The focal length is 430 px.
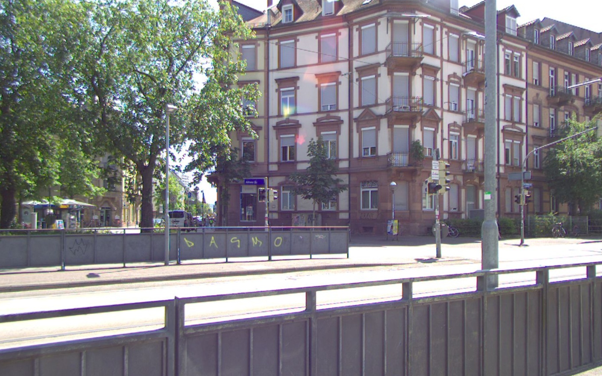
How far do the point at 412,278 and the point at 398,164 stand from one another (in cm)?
2044

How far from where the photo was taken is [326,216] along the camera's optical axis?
32.6 m

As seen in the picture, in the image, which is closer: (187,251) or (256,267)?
(256,267)

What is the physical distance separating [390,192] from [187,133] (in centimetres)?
1325

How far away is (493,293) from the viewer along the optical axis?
809cm

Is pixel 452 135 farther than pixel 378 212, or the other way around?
pixel 452 135

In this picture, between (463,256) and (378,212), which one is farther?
(378,212)

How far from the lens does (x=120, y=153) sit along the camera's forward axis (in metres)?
20.6

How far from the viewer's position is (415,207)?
30.7 metres

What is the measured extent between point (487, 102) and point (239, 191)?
1261 inches

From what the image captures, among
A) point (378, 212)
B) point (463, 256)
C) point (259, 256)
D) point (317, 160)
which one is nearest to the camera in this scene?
point (259, 256)

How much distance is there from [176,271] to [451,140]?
2905 centimetres

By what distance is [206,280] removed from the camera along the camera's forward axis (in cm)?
939

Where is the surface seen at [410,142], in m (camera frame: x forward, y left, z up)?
(30.07, -7.52, 2.98)

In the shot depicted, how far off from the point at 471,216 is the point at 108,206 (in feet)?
173

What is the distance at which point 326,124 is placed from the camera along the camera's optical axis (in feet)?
108

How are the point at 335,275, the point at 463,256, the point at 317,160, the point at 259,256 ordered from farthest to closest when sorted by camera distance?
the point at 317,160 > the point at 463,256 > the point at 259,256 > the point at 335,275

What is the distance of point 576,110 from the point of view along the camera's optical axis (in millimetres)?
43595

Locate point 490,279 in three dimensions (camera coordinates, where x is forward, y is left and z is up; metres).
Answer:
(9.80, -4.25, -1.99)

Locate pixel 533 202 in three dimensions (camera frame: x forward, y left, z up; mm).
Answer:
(39547, -20786, -1345)

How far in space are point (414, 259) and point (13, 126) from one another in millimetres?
16635

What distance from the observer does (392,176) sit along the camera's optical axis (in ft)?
100

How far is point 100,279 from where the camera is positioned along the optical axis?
8.68 m
